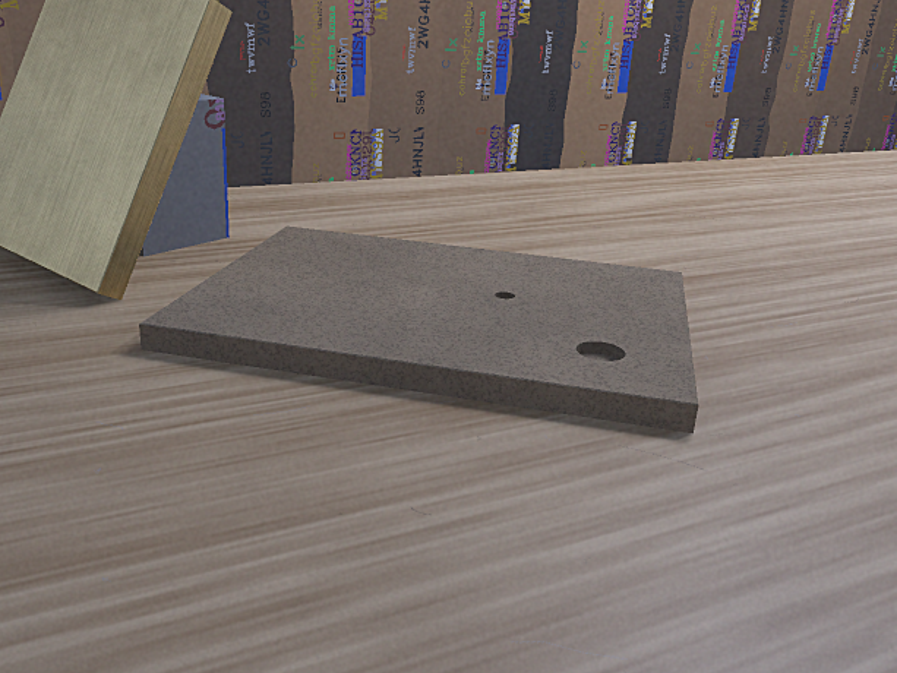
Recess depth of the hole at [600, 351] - 0.2 inches
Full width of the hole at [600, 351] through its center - 0.8 inches
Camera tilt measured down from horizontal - 23 degrees
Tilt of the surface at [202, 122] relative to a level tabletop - 90 degrees
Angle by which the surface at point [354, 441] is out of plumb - 90 degrees
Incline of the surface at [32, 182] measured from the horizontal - 61 degrees
